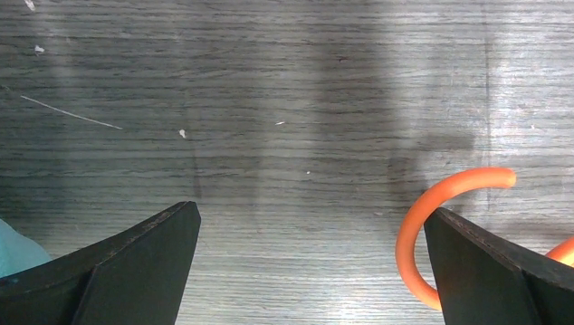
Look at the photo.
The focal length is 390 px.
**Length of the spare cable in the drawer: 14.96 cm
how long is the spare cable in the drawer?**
The spare cable in the drawer is 14.96 cm long.

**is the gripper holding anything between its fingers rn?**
No, the fingers are wide open with nothing gripped between them.

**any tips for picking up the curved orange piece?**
Grip gently across its thin section.

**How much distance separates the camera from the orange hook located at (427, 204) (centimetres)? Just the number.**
13.9

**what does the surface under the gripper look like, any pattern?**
It has a grey wood-grain pattern with streaky lines and a few pale scratches and specks.

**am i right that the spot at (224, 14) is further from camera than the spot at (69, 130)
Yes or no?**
No

